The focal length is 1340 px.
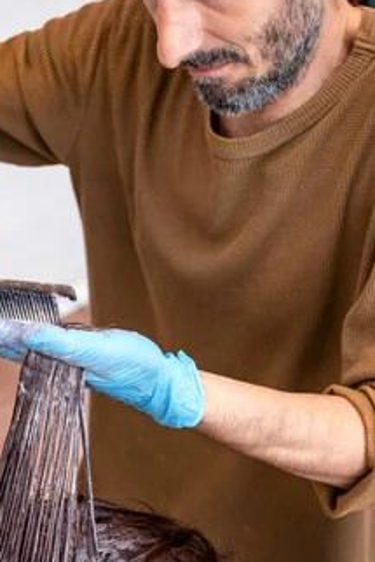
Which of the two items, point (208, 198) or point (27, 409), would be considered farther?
point (208, 198)

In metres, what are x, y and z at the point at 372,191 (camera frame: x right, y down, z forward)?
(0.21, -0.10, 1.53)

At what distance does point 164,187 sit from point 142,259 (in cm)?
11

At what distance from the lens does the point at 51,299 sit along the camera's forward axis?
1364mm

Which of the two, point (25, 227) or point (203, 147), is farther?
point (25, 227)

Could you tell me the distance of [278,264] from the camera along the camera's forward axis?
5.34ft

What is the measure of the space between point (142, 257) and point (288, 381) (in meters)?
0.26

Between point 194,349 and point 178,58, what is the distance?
0.44 m

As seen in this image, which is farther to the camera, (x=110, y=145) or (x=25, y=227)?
(x=25, y=227)

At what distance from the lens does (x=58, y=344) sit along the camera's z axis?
4.18ft

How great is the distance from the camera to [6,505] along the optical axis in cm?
138

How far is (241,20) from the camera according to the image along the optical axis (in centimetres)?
148

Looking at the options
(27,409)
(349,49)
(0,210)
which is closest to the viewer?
(27,409)

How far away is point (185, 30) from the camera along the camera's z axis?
1.48 metres

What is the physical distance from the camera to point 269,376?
170 cm

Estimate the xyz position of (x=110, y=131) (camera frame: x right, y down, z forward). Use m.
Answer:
(-0.10, -0.20, 1.81)

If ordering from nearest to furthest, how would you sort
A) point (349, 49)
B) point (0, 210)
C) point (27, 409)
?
1. point (27, 409)
2. point (349, 49)
3. point (0, 210)

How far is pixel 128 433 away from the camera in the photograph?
189 cm

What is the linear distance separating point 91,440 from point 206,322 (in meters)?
0.36

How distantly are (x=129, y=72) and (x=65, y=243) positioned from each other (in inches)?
77.1

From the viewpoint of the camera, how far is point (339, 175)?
156 cm

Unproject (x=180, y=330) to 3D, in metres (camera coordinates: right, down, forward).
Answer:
(-0.01, 0.07, 1.77)

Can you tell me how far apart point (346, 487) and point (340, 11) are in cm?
55
